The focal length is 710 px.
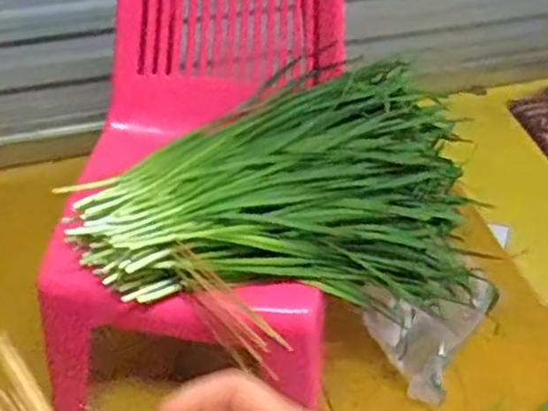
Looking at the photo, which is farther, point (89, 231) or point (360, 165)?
point (360, 165)

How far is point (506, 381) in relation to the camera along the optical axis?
993 millimetres

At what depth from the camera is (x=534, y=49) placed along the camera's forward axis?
1339 millimetres

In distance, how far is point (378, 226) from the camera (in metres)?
0.837

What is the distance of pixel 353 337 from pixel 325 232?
0.333 meters

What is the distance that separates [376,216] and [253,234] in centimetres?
16.2

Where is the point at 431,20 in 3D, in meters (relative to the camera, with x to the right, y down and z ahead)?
(0.283, -0.331, 1.272)

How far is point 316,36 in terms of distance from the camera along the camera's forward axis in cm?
105.8

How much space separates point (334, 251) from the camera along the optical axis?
803 millimetres

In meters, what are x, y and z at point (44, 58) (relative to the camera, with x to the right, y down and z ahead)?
(-0.394, -0.252, 1.222)

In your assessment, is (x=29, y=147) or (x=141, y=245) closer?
(x=141, y=245)

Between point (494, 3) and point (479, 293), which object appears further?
point (494, 3)

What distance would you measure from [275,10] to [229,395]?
2.592ft

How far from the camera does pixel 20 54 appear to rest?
1.222m

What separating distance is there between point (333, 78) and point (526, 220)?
0.637 meters

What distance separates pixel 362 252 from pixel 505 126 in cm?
69.2

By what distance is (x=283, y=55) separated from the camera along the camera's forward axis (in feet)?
3.741

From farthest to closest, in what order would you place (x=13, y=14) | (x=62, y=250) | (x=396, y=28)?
(x=396, y=28) → (x=13, y=14) → (x=62, y=250)

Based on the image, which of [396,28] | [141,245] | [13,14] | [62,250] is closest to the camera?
[141,245]

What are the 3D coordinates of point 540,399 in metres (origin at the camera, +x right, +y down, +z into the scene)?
(0.379, 0.277, 1.012)

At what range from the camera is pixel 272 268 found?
2.553 feet

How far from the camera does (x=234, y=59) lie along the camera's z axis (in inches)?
46.45

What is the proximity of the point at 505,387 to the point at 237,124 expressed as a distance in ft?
1.755
